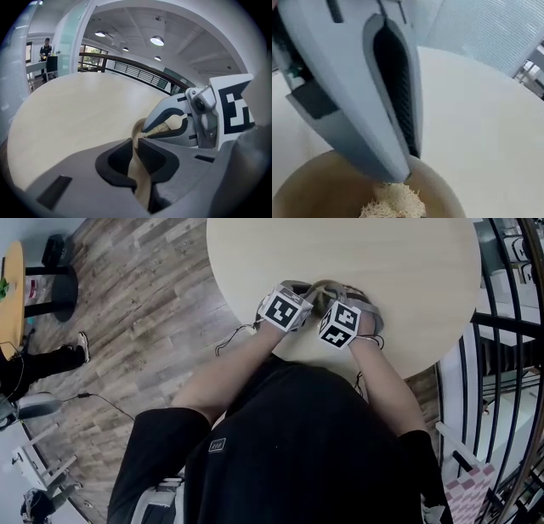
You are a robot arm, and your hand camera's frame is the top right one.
Which one is deeper in the image, the spot at pixel 536,172 or the spot at pixel 518,64?
spot at pixel 518,64
Depth check: is the spot at pixel 540,75 in front of the spot at pixel 522,166 from the camera's point of view?
No.
How far from the camera would you say the spot at pixel 489,168 is? In centimeters, please. Leave out the unit.
17.6
Less than 20 centimeters from the camera: is that where the spot at pixel 438,63 is?
No.
How far do you reckon the spot at pixel 489,168 is from the spot at pixel 540,75? In centimeters, please. Leave out the unit.
401.0
Range to the spot at pixel 426,41? In centimeters, please. Leave out the unit.
190.9
